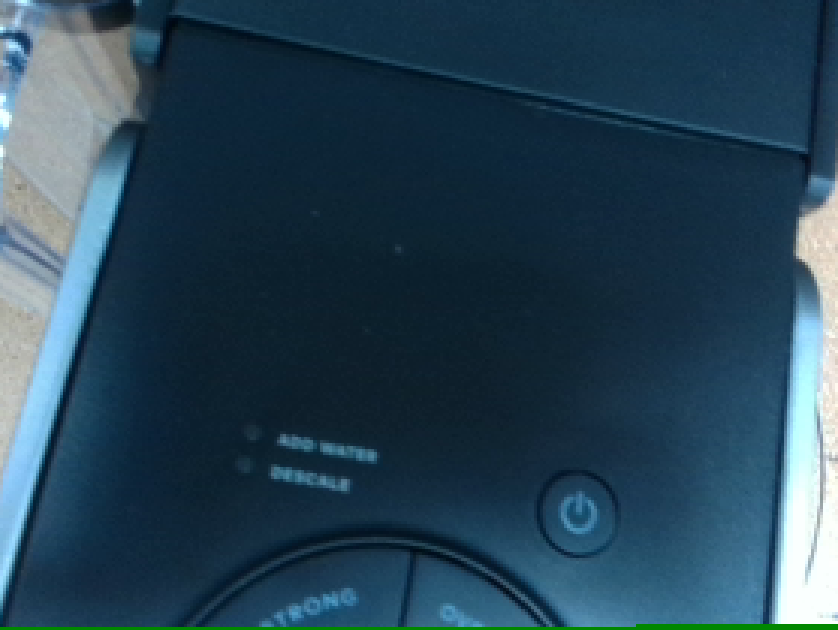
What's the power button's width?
Probably around 0.5 inches.
